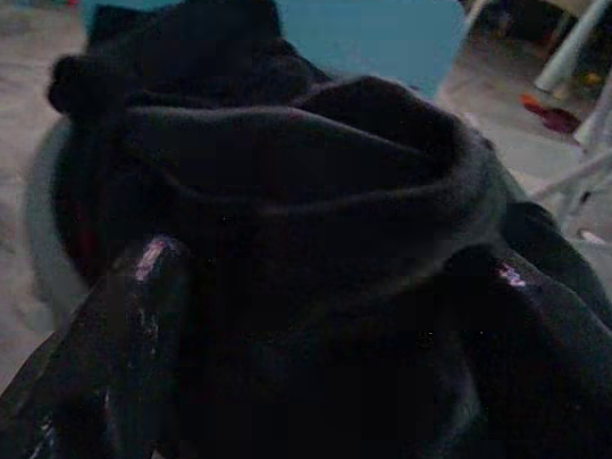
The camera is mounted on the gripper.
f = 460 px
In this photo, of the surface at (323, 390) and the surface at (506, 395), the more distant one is the surface at (323, 390).
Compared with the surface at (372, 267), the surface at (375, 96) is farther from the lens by 2.5 cm.
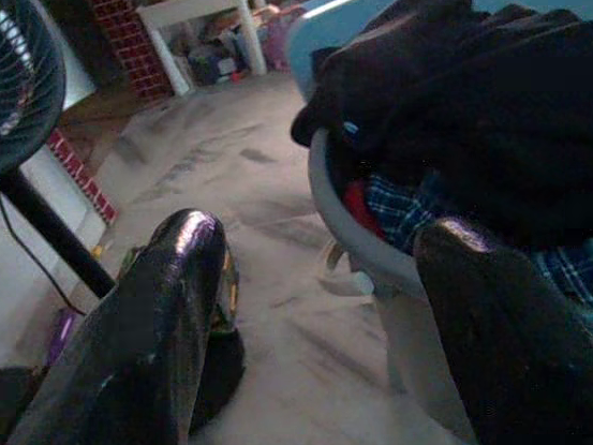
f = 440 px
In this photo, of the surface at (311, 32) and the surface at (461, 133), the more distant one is the surface at (311, 32).
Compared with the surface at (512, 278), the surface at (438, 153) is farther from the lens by 18.0 cm.
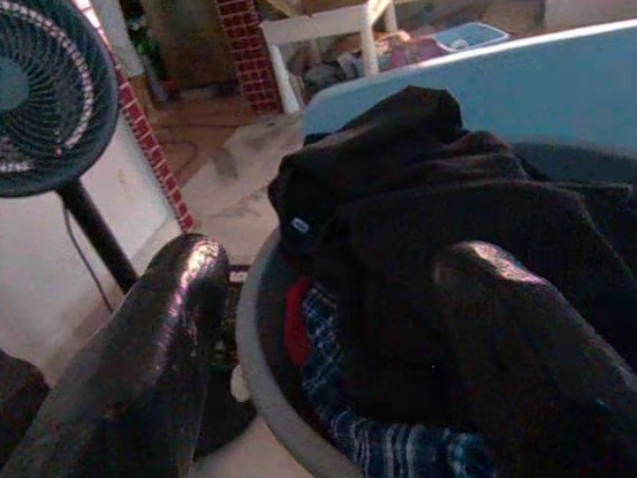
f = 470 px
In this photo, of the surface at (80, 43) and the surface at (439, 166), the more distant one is the surface at (80, 43).
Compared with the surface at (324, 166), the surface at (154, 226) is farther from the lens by 105.1 cm.
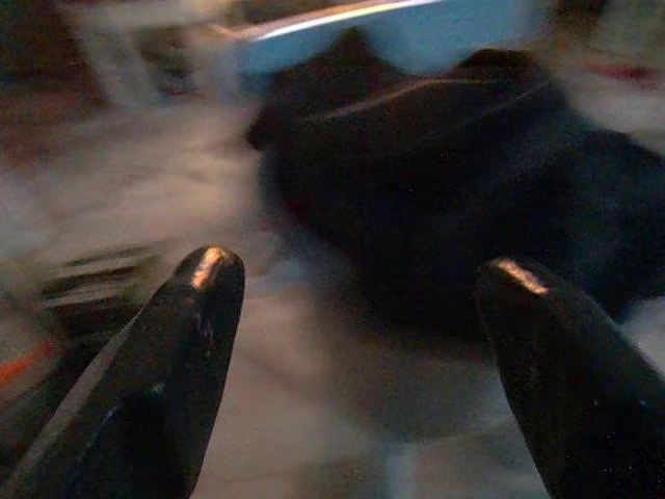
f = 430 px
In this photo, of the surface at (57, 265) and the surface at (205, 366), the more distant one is the surface at (57, 265).
